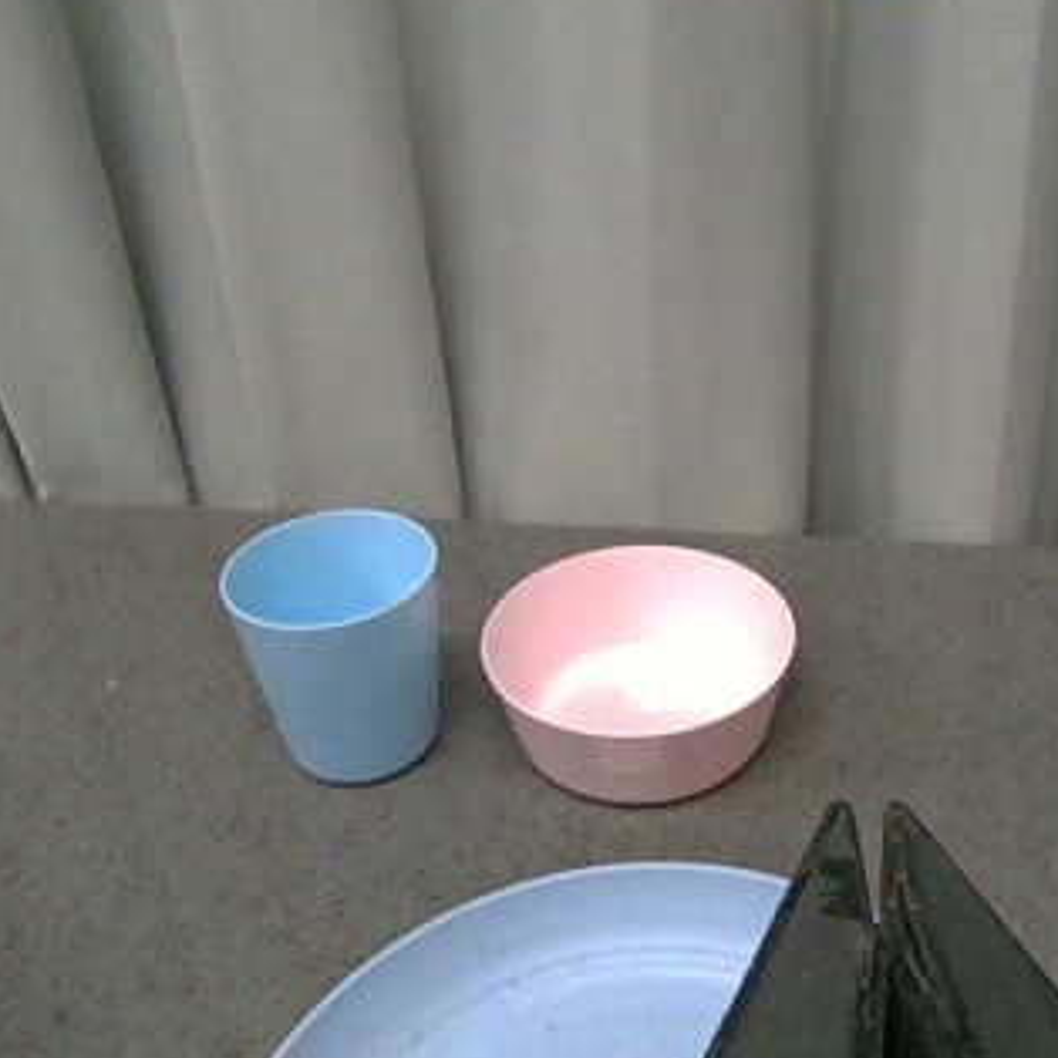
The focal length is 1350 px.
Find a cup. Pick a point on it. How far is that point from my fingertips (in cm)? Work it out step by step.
Where the fingertips would meet: at (827, 836), depth ~ 10.0 cm
Cup: at (365, 577), depth ~ 53.3 cm
Ahead = object depth - fingertip depth = 53.3 - 10.0 = 43.3 cm
Right of the fingertips ~ -15.0 cm
Down from the fingertips ~ -0.6 cm
Distance = sqrt(ahead**2 + right**2 + down**2) = sqrt(43.3**2 + (-15.0)**2 + (-0.6)**2) = 45.8 cm
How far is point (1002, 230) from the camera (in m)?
0.575
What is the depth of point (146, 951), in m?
0.447
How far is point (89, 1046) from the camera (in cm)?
41.5
